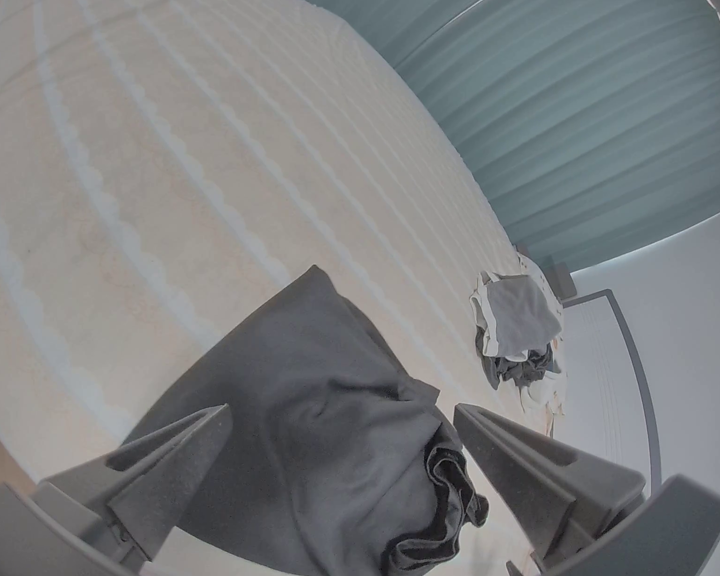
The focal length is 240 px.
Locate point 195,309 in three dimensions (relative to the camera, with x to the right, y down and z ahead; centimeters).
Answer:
(-10.8, 1.4, 13.7)

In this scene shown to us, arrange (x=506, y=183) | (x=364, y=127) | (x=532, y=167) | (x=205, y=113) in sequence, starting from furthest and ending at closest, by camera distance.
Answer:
(x=506, y=183) → (x=532, y=167) → (x=364, y=127) → (x=205, y=113)

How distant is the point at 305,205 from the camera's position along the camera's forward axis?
0.778ft

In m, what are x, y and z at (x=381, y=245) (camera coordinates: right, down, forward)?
(0.028, -0.055, 0.308)

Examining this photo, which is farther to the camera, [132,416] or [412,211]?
[412,211]

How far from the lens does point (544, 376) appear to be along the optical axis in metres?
0.531

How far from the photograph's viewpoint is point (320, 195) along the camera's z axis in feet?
0.847

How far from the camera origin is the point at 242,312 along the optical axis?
16.1cm

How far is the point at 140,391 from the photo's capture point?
98 mm

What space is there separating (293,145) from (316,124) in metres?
0.083

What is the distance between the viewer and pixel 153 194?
5.28 inches

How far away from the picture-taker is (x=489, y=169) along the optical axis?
4.269 ft

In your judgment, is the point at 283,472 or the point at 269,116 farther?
the point at 269,116

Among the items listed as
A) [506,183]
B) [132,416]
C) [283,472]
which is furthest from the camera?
[506,183]

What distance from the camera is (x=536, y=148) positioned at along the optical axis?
110.0 cm

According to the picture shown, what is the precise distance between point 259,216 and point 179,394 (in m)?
0.151

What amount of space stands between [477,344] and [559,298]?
1.275m

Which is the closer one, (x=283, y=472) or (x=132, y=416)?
(x=132, y=416)

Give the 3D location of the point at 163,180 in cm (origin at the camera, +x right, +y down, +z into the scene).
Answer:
(-14.9, -8.4, 14.1)

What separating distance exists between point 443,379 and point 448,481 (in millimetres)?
135

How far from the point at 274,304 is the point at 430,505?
0.817ft

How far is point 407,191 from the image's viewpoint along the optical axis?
16.79 inches

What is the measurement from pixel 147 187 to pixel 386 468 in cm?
28.6
